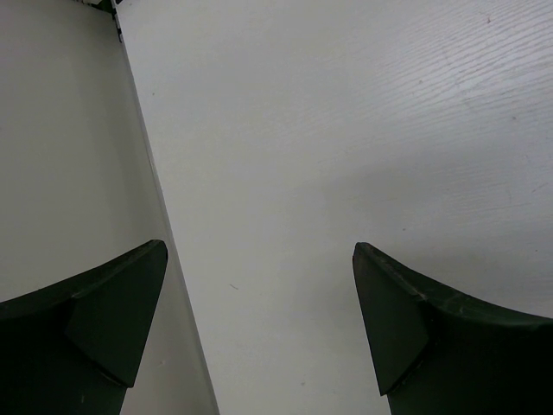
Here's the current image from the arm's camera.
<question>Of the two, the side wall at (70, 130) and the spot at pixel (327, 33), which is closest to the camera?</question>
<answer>The spot at pixel (327, 33)</answer>
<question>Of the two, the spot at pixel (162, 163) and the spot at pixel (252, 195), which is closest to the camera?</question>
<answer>The spot at pixel (252, 195)</answer>
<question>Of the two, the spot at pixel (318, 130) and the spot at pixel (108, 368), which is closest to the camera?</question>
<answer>The spot at pixel (108, 368)</answer>
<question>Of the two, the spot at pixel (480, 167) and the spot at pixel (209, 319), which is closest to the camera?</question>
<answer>The spot at pixel (480, 167)</answer>
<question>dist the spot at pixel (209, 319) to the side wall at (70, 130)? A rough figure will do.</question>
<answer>31 cm</answer>
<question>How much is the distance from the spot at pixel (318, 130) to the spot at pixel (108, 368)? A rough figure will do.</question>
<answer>28 cm</answer>
